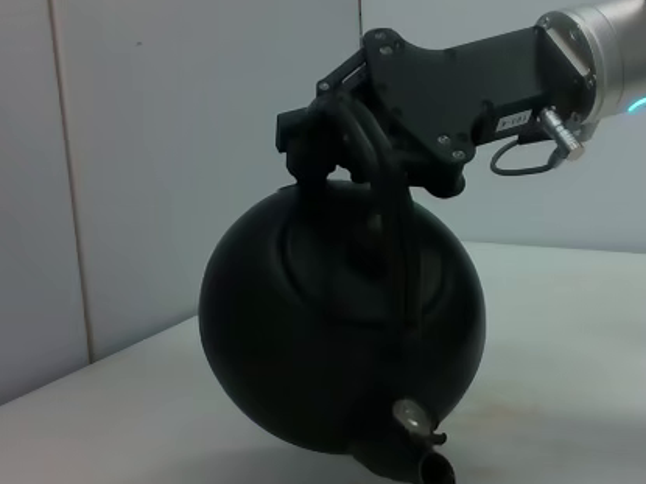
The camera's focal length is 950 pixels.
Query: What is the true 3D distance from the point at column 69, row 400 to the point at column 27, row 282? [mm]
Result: 79 mm
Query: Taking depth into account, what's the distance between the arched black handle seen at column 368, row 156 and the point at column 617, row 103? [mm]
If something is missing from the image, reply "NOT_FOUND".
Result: 133 mm
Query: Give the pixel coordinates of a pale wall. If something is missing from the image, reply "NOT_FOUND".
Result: column 157, row 78
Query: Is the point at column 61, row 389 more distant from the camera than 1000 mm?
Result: no
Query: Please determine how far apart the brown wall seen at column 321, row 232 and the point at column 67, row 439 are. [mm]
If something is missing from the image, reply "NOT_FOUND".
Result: NOT_FOUND
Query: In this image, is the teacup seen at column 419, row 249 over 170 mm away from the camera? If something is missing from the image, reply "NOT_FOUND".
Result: NOT_FOUND
